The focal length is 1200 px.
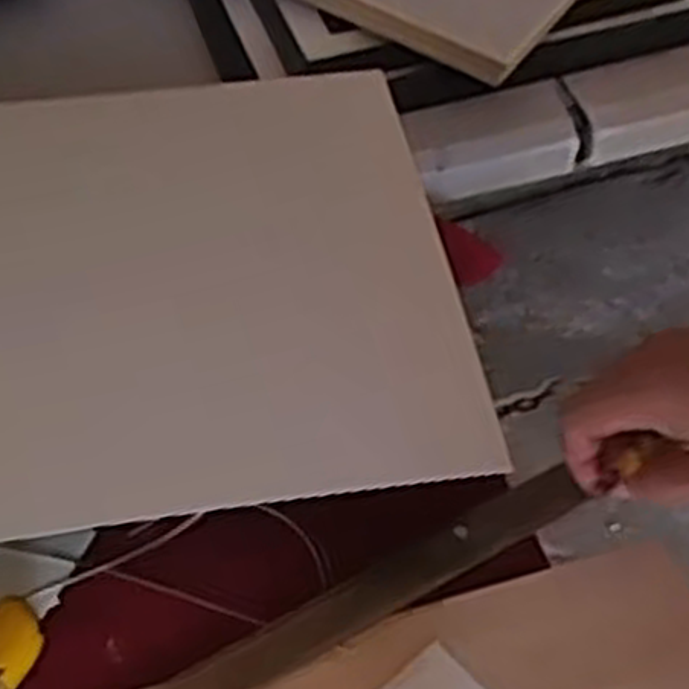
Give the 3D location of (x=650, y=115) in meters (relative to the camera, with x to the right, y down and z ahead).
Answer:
(0.204, -0.155, 0.832)

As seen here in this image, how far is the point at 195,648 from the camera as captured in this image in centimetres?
57.7

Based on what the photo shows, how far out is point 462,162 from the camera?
80.0cm

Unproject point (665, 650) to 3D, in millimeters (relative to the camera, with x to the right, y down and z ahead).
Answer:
(151, 145, 589)

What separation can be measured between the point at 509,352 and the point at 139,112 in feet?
2.849

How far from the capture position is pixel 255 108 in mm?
817

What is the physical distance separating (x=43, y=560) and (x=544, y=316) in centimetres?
117.6

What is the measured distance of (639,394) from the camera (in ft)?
1.712

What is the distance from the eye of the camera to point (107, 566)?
23.37 inches

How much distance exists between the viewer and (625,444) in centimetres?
54.3

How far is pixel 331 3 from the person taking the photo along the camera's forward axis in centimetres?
82.1

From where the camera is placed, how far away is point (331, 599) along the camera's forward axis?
1.934ft

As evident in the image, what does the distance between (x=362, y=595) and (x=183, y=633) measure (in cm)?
8.9

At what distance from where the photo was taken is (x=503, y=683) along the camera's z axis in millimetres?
575

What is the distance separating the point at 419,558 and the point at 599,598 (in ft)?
0.290

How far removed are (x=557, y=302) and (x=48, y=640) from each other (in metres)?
1.232

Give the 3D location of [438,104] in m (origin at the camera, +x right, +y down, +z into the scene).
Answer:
(0.062, -0.162, 0.821)
